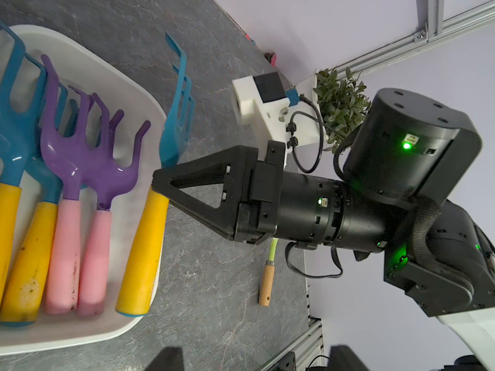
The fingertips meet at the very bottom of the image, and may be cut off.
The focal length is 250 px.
How far in front of the end effector tip, along its axis, is the tub seen at (23, 344)? I need it in inches. Number only.
2.4
how far is the tub seen at (23, 344) off the gripper centerline, left or right? I need it in inches. Number only. Positive means left.
6.4
